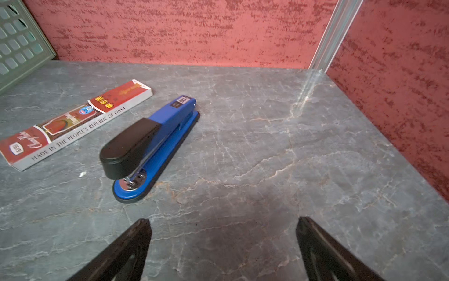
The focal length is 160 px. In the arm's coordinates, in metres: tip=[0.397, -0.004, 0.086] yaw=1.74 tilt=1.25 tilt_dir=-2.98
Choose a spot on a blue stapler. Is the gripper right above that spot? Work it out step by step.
Blue stapler: pixel (136, 156)
Spot straight below the gripper: (220, 255)
Error right in the picture ≈ -0.084 m
Error up in the picture ≈ 0.064 m
Picture right, in the arm's axes = (cos(yaw), sin(yaw)) = (cos(1.74), sin(1.74)) = (-0.168, 0.986)
Picture up, in the arm's axes = (-sin(yaw), cos(yaw)) = (-0.986, -0.168)
Move = error right * picture right + error up * picture up = -0.084 * (-0.168, 0.986) + 0.064 * (-0.986, -0.168) = (-0.049, -0.094) m
Target = tip + move = (0.397, -0.004) + (-0.049, -0.094) = (0.348, -0.098) m
Distance to move = sqrt((-0.049)^2 + (-0.094)^2) = 0.106 m
Lined up (within 0.02 m)? 0.106 >= 0.02, so no
